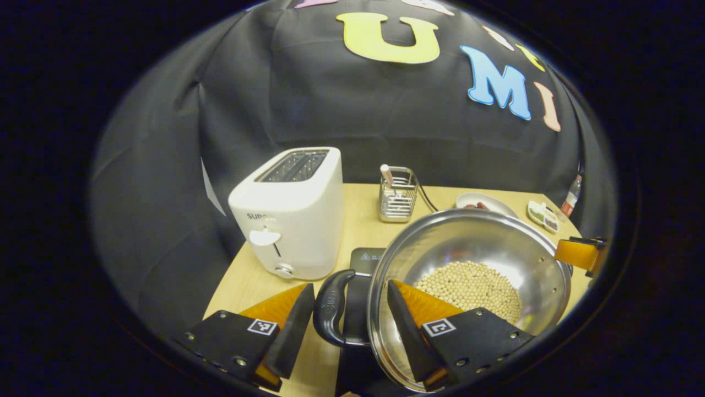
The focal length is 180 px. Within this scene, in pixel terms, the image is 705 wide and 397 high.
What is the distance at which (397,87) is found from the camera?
0.401 meters

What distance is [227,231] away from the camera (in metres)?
0.553

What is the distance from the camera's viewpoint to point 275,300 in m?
0.100

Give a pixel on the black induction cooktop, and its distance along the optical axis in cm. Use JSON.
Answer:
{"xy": [366, 258], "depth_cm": 25.2}

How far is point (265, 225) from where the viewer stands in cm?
17.1

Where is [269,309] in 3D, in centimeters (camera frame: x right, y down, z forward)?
(-5.5, 8.0, 8.7)

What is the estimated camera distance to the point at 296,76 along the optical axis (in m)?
0.373

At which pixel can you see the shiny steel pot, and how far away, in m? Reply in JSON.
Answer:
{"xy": [468, 292], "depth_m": 0.167}

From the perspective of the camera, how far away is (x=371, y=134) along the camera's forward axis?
0.497 metres

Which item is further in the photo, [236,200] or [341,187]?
[341,187]

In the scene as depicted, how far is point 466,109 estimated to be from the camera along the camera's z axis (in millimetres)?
419

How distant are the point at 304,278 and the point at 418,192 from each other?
42.9 centimetres

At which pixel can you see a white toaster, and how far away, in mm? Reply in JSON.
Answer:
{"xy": [289, 212], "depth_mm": 165}

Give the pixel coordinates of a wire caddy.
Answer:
(397, 196)

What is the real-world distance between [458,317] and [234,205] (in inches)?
8.61

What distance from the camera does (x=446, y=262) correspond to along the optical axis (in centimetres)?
21.4

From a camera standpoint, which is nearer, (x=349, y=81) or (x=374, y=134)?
(x=349, y=81)

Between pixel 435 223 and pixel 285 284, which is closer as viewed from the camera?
pixel 435 223

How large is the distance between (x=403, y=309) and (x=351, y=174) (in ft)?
1.724

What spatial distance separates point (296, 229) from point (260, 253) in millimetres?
86

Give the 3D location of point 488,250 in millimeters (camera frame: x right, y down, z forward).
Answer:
(209, 84, 202)
